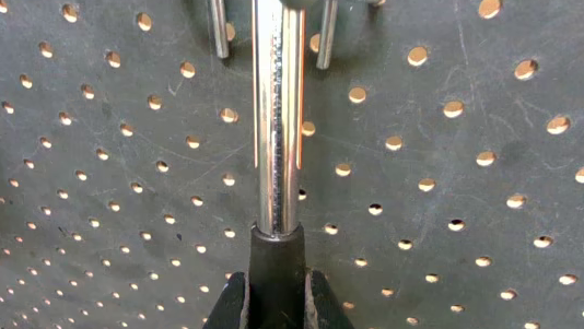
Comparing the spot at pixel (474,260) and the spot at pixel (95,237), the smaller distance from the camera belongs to the spot at pixel (474,260).
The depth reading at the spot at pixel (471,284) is 13.7 cm.
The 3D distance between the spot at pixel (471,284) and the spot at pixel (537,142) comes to 6.1 cm.
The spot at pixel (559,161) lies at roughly 10.7 cm from the camera.
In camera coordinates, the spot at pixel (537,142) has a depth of 10.6 cm.
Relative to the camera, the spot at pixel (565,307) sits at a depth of 13.3 cm.
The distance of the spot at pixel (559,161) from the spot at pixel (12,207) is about 23.8 cm.
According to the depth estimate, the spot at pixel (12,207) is 18.0 cm from the camera.
